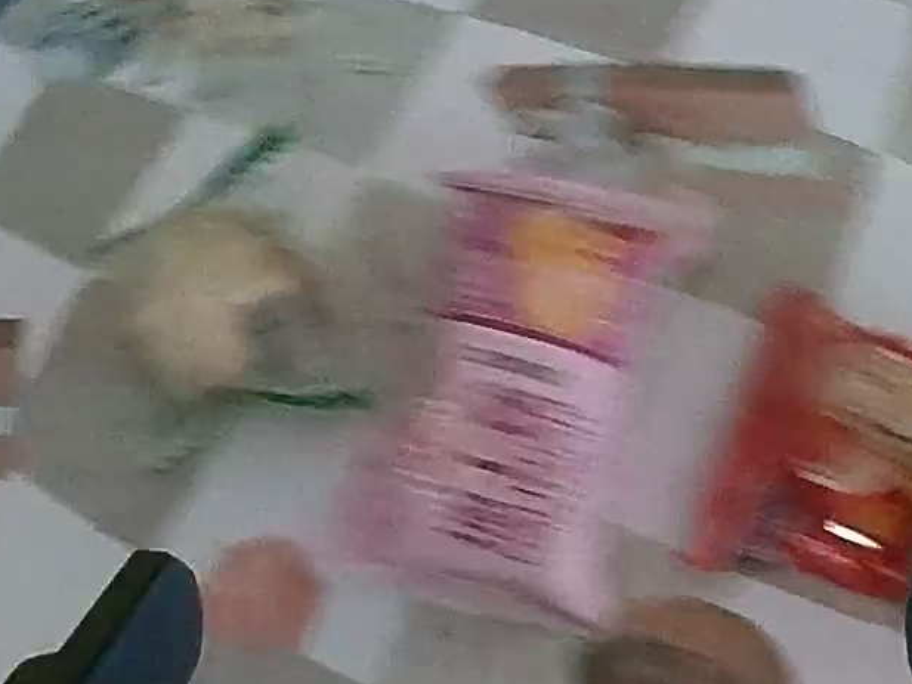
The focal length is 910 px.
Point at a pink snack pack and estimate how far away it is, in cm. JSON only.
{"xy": [481, 498], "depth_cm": 18.2}
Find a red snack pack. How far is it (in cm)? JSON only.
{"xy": [866, 458], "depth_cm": 18.5}
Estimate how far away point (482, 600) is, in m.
0.185
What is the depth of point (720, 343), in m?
0.226
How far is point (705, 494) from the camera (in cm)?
21.2
